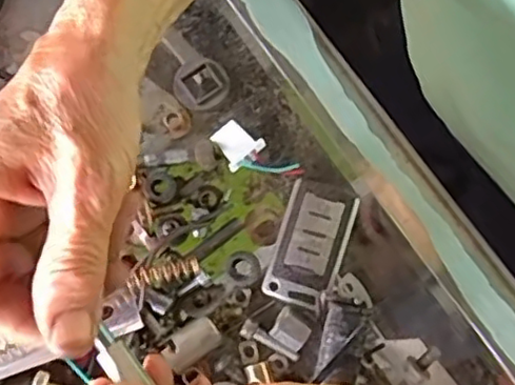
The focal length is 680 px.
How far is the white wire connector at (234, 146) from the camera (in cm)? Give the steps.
Edge pixels: (229, 169), (264, 140)
Real span: about 2.2 cm
Span in the image = sqrt((264 - 229)^2 + (169 - 140)^2) = 45 px
Distance from the camera = focal length * real span / span in the image = 680 * 2.2 / 45 = 33.2 cm
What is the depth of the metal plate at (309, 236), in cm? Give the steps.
Edge pixels: (330, 184), (292, 305)
Real span: about 5.9 cm
Span in the image = sqrt((330 - 292)^2 + (305 - 184)^2) = 127 px
Distance from the camera = focal length * real span / span in the image = 680 * 5.9 / 127 = 31.6 cm
